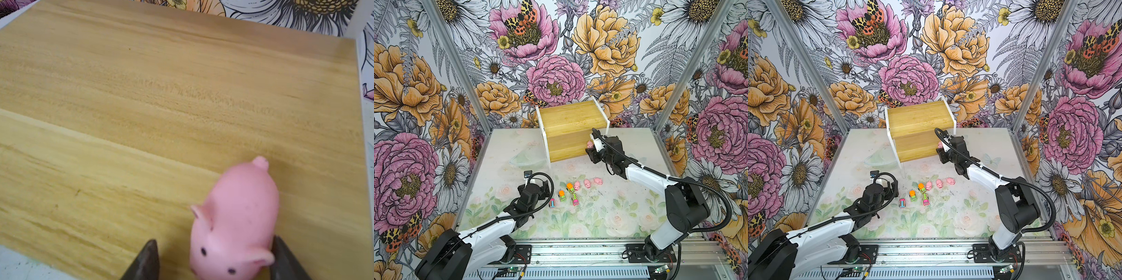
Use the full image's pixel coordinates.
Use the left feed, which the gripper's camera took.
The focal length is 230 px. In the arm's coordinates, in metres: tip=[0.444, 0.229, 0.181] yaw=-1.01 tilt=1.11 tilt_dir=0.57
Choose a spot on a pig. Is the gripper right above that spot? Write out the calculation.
Pig: at (235, 223)
Spot straight below the gripper: (211, 251)
Offset right in the image: about 0.008 m
Offset up in the image: about 0.005 m
Image right, in the arm's axes = (cos(yaw), sin(yaw)) = (cos(-1.01), sin(-1.01)) = (0.532, -0.847)
Image up, in the arm's axes = (-sin(yaw), cos(yaw)) = (0.847, 0.532)
Move = offset right * image right + offset up * image up = 0.008 * (0.532, -0.847) + 0.005 * (0.847, 0.532) = (0.008, -0.004) m
New position = tip + move = (0.444, 0.229) + (0.008, -0.004) = (0.452, 0.225) m
Length of the move = sqrt(0.008^2 + (-0.004)^2) = 0.009 m
Lined up (within 0.02 m)? 0.009 < 0.02, so yes
